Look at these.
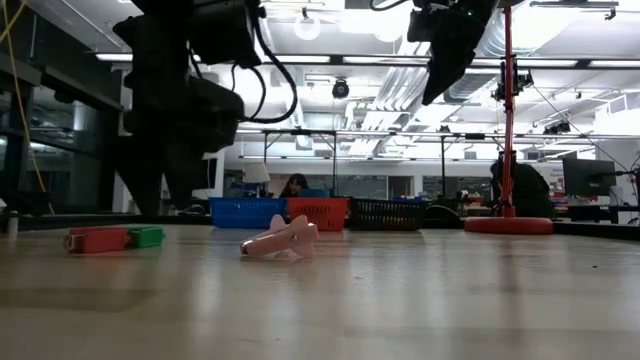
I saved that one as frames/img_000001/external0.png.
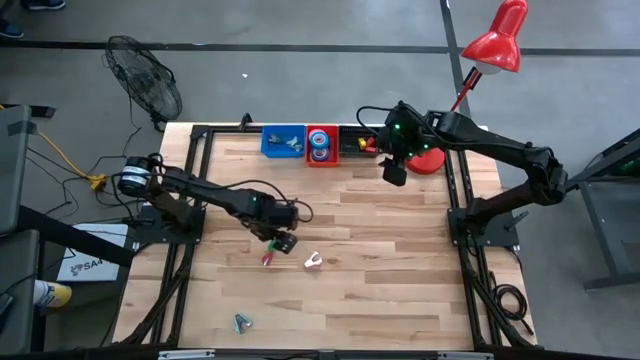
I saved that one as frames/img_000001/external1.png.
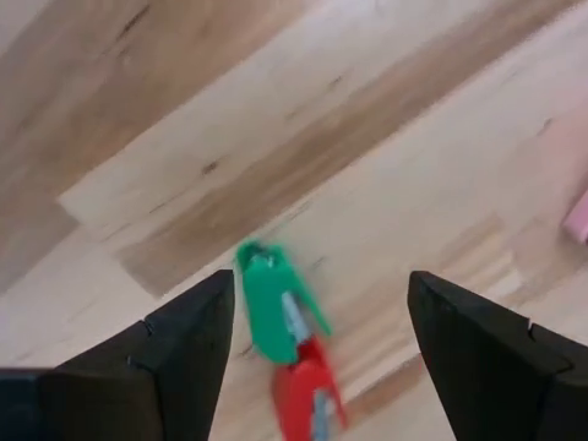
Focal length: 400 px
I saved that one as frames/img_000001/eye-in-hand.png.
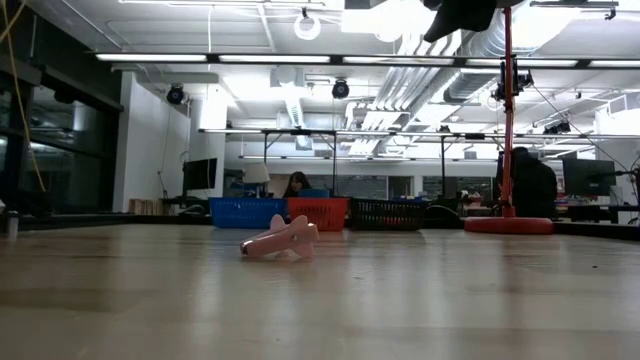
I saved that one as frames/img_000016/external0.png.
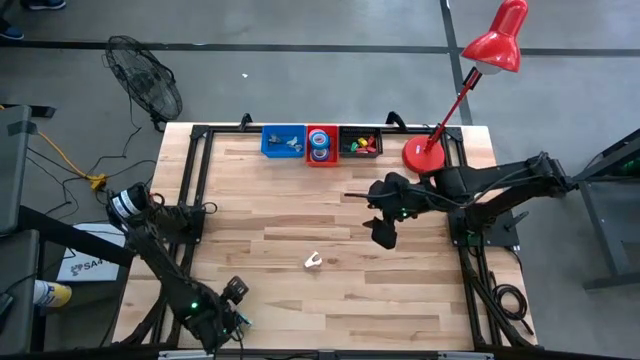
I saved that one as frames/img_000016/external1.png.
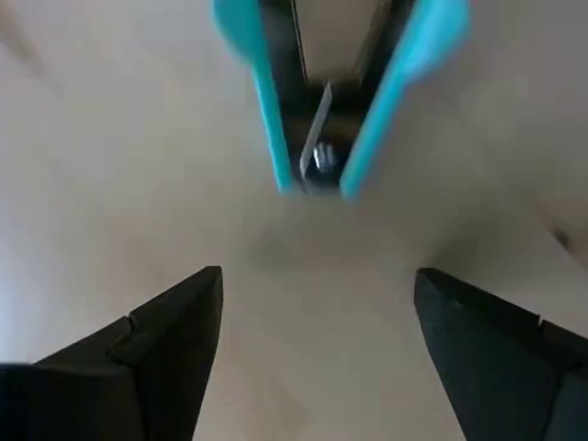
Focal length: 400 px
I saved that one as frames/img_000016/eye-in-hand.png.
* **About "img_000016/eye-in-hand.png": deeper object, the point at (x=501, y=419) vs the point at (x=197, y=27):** the point at (x=197, y=27)
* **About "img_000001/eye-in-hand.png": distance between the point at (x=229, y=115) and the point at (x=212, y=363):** 6.6 centimeters
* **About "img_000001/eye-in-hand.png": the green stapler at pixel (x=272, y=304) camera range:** 12.2 centimeters
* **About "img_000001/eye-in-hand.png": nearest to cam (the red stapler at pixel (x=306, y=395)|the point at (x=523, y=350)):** the point at (x=523, y=350)
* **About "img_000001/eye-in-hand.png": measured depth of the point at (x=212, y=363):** 8.5 centimeters
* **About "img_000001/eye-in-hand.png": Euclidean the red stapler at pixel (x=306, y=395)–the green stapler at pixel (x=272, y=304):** 4.1 centimeters
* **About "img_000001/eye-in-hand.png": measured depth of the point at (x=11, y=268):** 11.4 centimeters
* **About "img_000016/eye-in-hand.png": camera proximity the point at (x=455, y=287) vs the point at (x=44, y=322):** the point at (x=455, y=287)
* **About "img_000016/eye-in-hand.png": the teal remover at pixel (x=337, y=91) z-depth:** 9.7 centimeters
